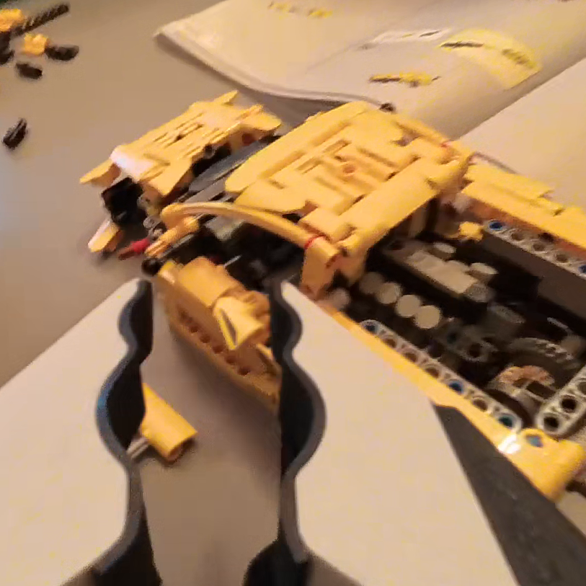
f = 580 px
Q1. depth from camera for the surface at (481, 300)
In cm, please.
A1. approx. 19.0 centimeters

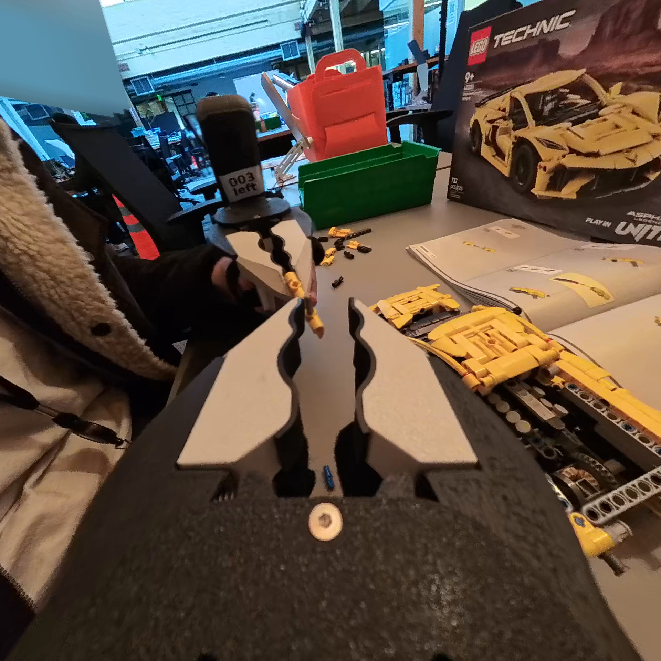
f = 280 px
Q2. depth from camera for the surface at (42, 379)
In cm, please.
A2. approx. 24.5 centimeters

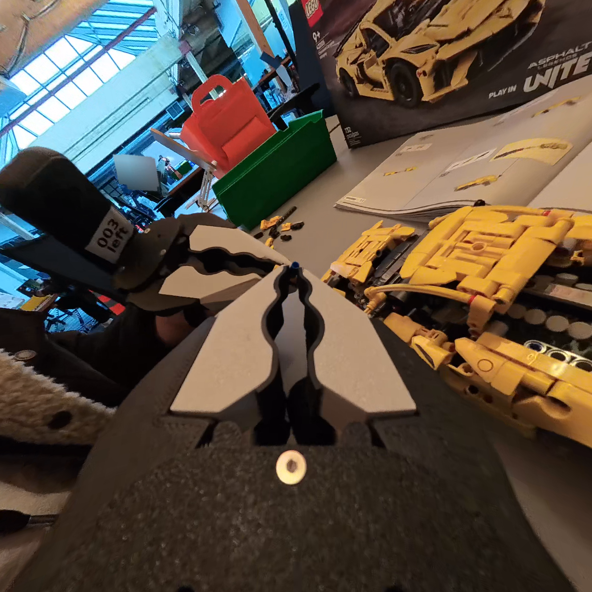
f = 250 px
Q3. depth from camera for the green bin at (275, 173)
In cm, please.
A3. approx. 53.1 centimeters

